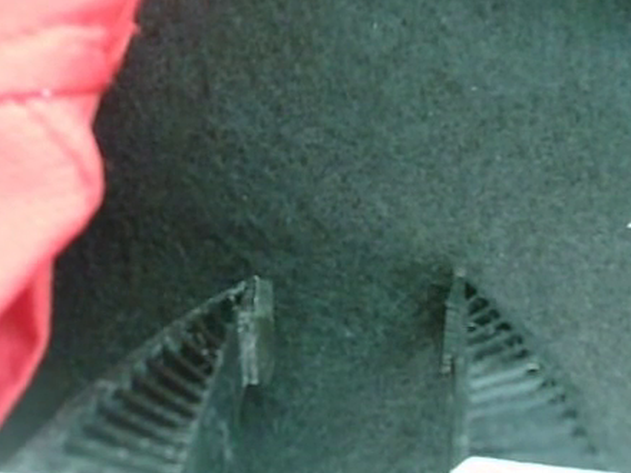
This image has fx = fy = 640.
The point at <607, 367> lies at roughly five inches from the camera.
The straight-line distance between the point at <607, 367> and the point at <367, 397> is two inches.
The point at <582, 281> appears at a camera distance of five inches.
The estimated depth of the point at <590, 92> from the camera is five inches.
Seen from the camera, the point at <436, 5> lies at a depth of five inches.
